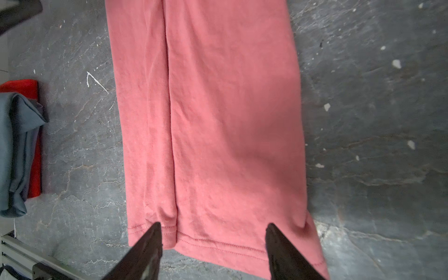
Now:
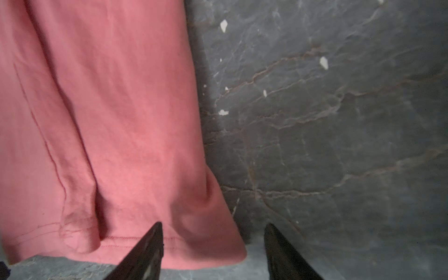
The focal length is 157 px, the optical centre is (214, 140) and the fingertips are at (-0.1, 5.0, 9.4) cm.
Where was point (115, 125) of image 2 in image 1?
[231, 161]
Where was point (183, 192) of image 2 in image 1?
[284, 219]
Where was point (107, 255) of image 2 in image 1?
[208, 254]
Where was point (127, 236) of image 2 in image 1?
[227, 243]
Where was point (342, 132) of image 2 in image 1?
[426, 197]
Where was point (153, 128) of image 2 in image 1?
[264, 169]
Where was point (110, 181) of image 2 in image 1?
[219, 199]
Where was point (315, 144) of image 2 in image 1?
[399, 202]
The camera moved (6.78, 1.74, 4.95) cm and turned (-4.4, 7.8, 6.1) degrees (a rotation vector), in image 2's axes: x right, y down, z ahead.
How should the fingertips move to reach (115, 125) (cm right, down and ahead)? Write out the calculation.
Match in image 1: (231, 161)
Lens distortion: small
With the camera's turn undone = (231, 161) rotated by (4.4, -7.8, -6.1) degrees = (211, 148)
Shift in x = 211 − 115 = 96 px
Pixels from centre = 211 − 214 = -3 px
Depth = (focal length × move right − pixels from centre × move ahead) / shift = (157 × 6.78 − (-3) × 4.95) / 96 = (1064.46 − (-14.85)) / 96 = 1079.31 / 96 = 11.2 cm
Right of the camera = (x − centre x) × depth / focal length = (115 − 214) × 11.2 / 157 = -7.1 cm
Down from the camera = (y − centre y) × depth / focal length = (125 − 140) × 11.2 / 157 = -1.1 cm
Offset = (right, down, depth) − fingertips = (-7.1, -1.1, 11.2) − (-0.1, 5.0, 9.4) = (-7.0, -6.1, 1.8) cm
Is that point where the fingertips would close? no
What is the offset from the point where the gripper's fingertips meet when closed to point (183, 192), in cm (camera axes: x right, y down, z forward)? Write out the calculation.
Match in image 1: (284, 219)
Lens distortion: small
With the camera's turn undone = (284, 219) rotated by (4.4, -7.8, -6.1) degrees = (265, 195)
Shift in x = 265 − 183 = 82 px
Pixels from centre = 265 − 214 = 51 px
Depth = (focal length × move right − pixels from centre × move ahead) / shift = (157 × 6.78 − 51 × 4.95) / 82 = (1064.46 − 252.45) / 82 = 812.01 / 82 = 9.9 cm
Right of the camera ≈ -2.0 cm
Down from the camera ≈ 3.1 cm
Offset = (right, down, depth) − fingertips = (-2.0, 3.1, 9.9) − (-0.1, 5.0, 9.4) = (-1.9, -1.9, 0.5) cm
Is that point where the fingertips would close? maybe
